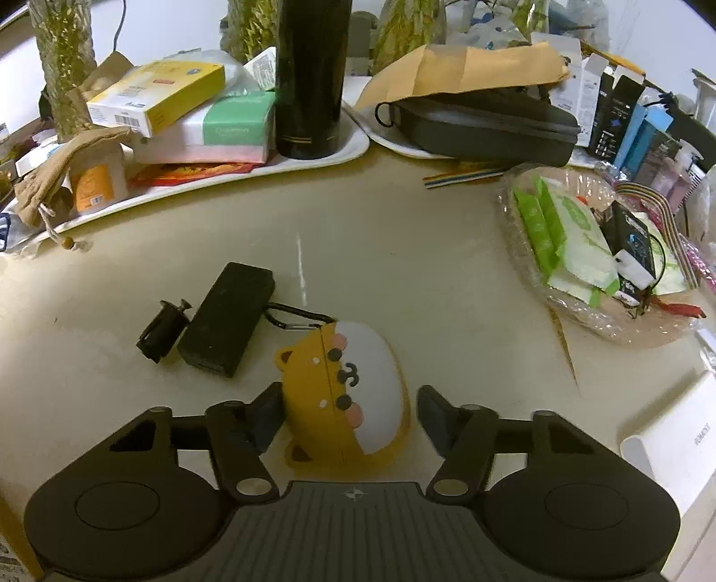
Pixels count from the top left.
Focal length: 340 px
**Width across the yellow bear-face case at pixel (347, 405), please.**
Roughly 0.045m

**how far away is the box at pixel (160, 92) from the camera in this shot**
Roughly 0.203m

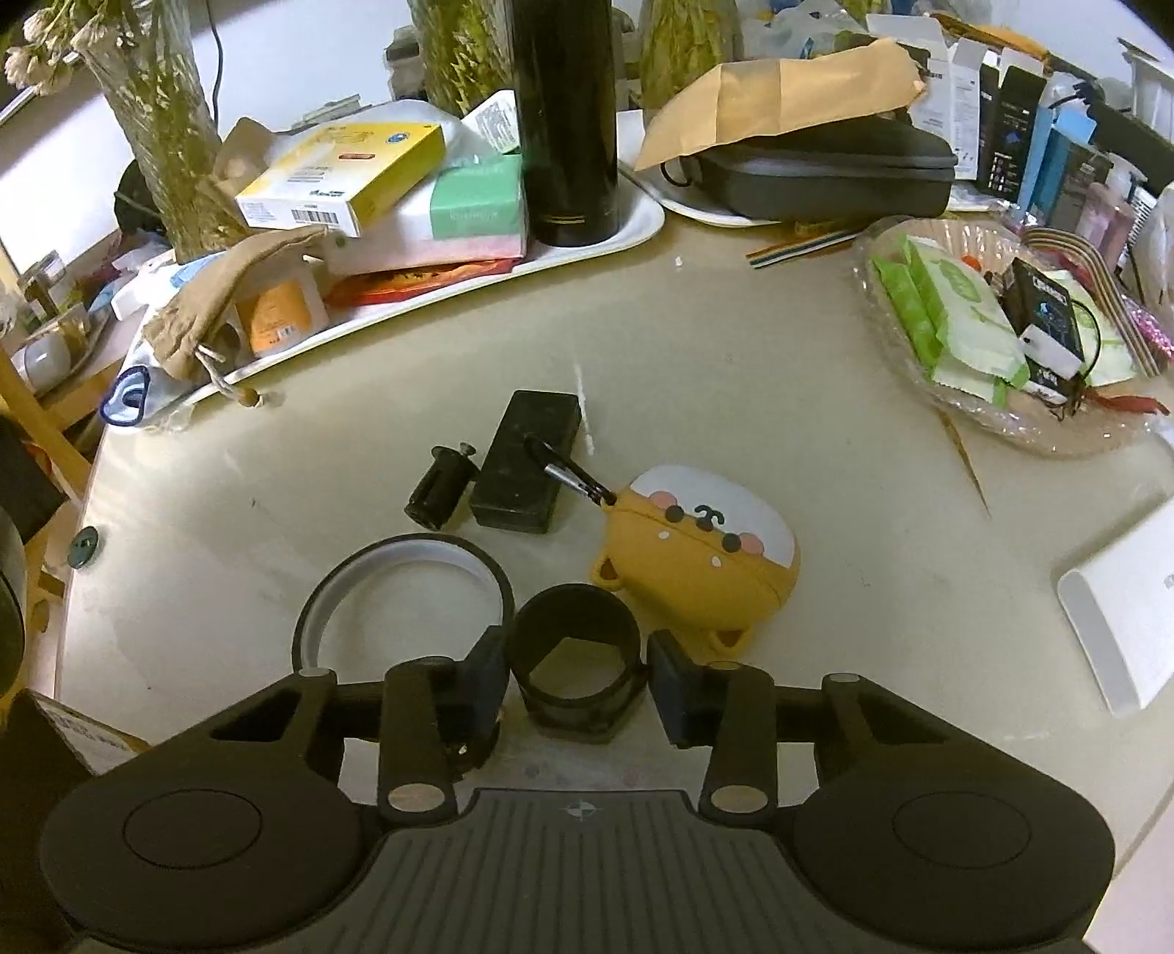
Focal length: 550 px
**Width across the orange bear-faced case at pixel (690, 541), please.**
Roughly 0.048m

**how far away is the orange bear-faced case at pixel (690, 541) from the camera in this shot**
Roughly 0.174m

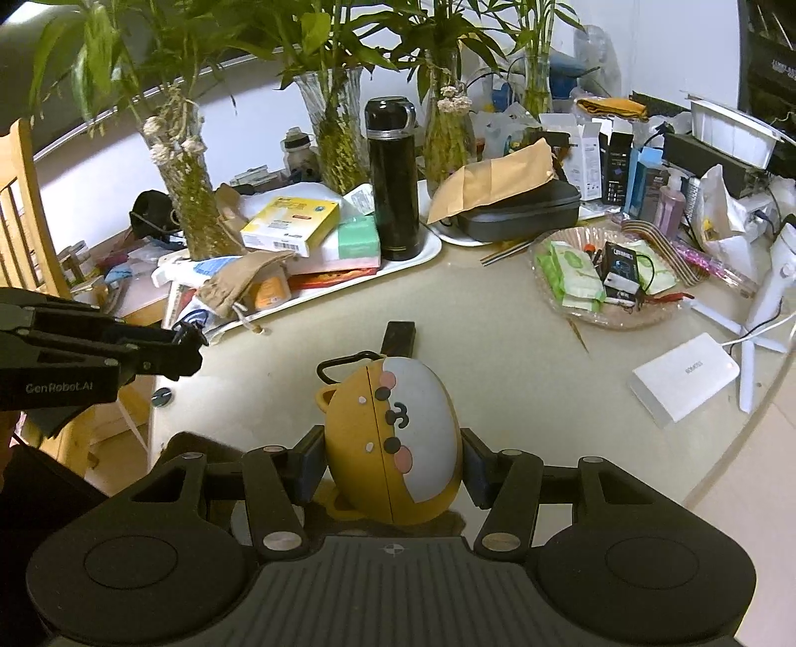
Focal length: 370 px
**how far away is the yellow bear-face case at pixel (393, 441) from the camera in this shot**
Roughly 0.112m

